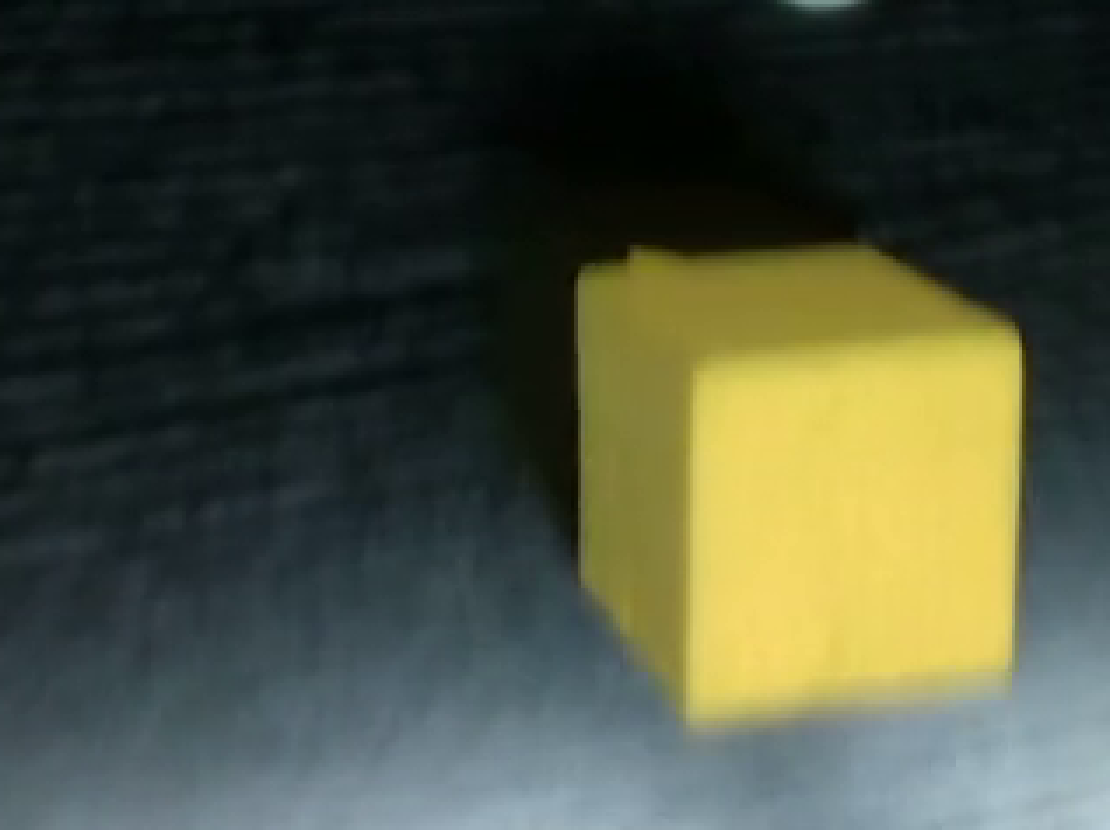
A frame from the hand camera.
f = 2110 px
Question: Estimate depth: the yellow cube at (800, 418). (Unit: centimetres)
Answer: 21.1

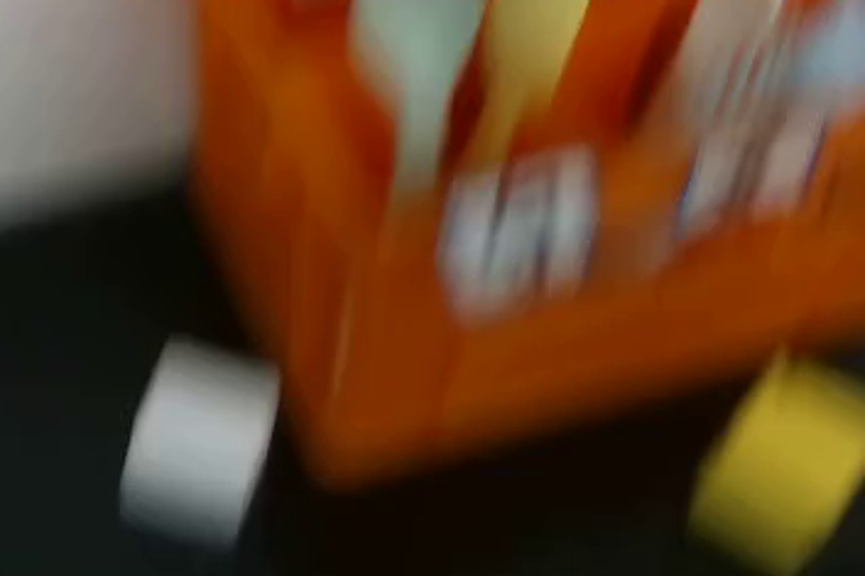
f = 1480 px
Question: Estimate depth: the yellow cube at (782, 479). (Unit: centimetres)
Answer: 45.7

